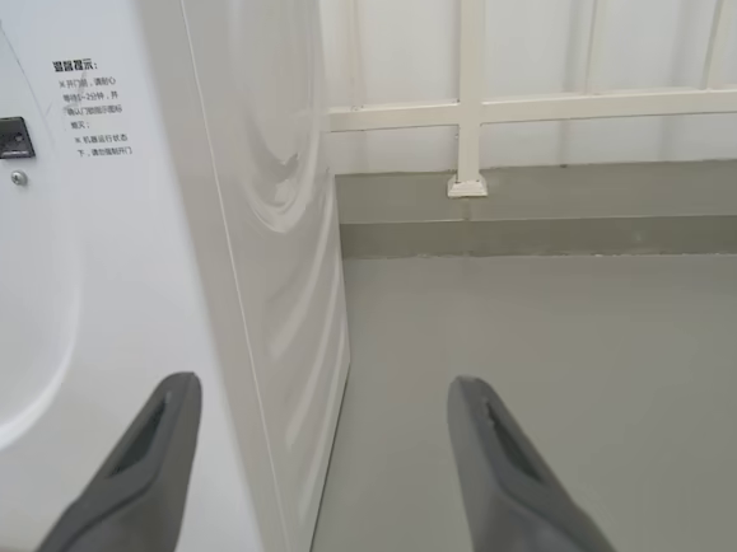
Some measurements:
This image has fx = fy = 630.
**Question:** Camera-to-surface at (485, 256) range? No need to be exact. Use a full sentence.
**Answer:** The surface at (485, 256) appears at a camera distance of 110 centimetres.

**Question:** Is the camera more than 100 centimetres away from the surface at (410, 543)?
**Answer:** No

**Question:** Is it the case that the surface at (145, 373) lies farther from the camera than the surface at (285, 496)?
**Answer:** No

**Question:** Which of the surface at (387, 18) and the surface at (273, 239) is at the greater distance from the camera? Use a full sentence.
**Answer:** For the surface at (387, 18) versus the surface at (273, 239), the deeper object is the surface at (387, 18).

